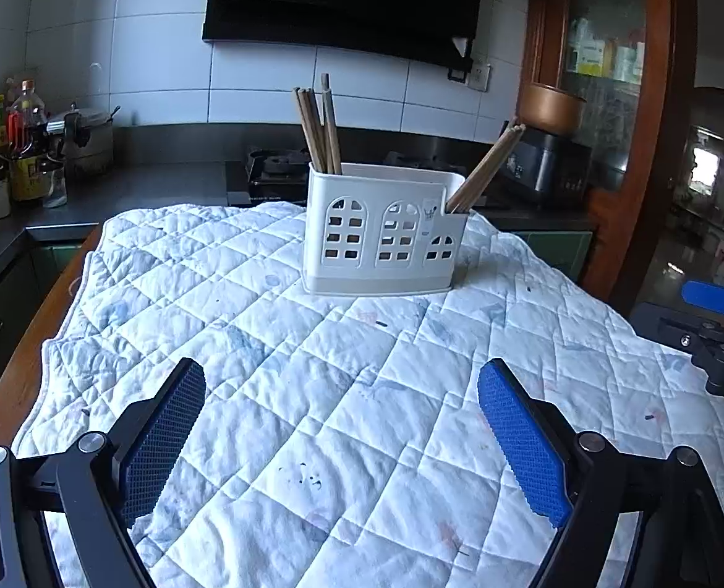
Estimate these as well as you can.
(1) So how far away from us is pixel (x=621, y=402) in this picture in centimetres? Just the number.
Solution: 32.8
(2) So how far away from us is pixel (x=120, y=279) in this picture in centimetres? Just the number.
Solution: 40.9
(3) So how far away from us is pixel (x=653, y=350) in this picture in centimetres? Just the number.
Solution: 40.0
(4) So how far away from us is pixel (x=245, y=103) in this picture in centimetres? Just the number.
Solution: 104.1
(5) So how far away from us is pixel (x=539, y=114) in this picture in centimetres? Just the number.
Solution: 100.5
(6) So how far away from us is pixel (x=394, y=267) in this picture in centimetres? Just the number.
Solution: 45.2
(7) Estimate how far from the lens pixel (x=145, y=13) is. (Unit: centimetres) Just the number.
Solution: 76.5
